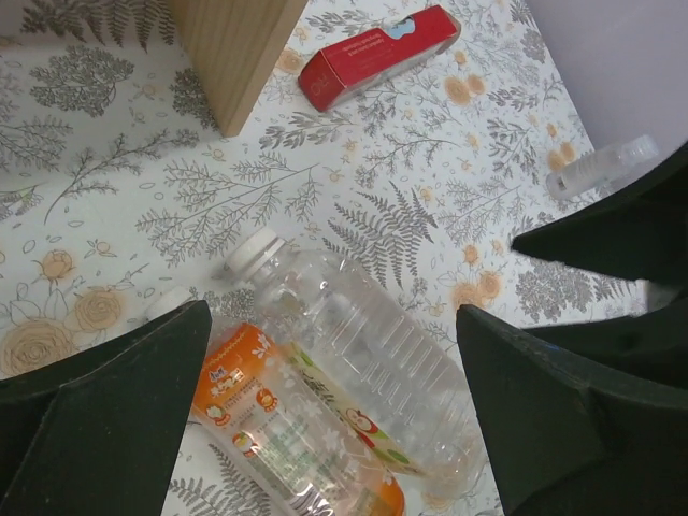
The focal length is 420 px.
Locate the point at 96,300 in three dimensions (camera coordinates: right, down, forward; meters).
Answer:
(-0.161, 0.026, 0.281)

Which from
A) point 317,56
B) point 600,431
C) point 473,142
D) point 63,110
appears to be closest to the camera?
point 600,431

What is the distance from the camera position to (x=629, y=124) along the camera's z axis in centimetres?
62.8

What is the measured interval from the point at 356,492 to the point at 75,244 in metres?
0.250

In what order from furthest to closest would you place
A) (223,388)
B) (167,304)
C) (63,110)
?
(63,110) → (167,304) → (223,388)

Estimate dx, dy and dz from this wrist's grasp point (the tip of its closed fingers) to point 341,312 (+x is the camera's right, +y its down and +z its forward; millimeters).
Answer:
(5, 16, 136)

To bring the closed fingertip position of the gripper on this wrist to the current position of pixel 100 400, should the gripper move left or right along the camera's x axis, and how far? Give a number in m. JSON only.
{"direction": "left", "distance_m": 0.046}

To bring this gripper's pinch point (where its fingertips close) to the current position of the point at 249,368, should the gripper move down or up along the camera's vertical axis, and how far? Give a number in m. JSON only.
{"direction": "down", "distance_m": 0.047}

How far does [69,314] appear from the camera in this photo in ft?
0.893

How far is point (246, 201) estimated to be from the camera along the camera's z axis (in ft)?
1.148

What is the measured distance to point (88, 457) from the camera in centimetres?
7.9

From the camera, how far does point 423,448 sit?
0.291 m

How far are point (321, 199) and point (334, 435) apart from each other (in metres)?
0.201

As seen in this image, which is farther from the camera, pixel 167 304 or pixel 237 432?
pixel 167 304

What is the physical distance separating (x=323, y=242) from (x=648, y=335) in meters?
0.256

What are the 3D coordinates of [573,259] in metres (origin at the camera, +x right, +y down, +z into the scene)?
(0.148, -0.001, 0.260)

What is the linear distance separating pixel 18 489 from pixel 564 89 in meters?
0.759

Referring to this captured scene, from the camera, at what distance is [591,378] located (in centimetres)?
8.1

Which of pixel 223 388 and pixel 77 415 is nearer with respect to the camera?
pixel 77 415

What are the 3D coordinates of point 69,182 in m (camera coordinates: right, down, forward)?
(-0.186, -0.056, 0.292)

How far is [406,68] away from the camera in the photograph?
0.466m

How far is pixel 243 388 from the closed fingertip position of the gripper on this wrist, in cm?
13.1

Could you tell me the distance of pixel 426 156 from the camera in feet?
1.510

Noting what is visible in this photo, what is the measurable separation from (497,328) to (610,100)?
2.287ft

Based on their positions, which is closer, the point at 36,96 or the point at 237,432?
the point at 237,432

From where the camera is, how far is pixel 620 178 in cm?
62.9

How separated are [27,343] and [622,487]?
30.5 cm
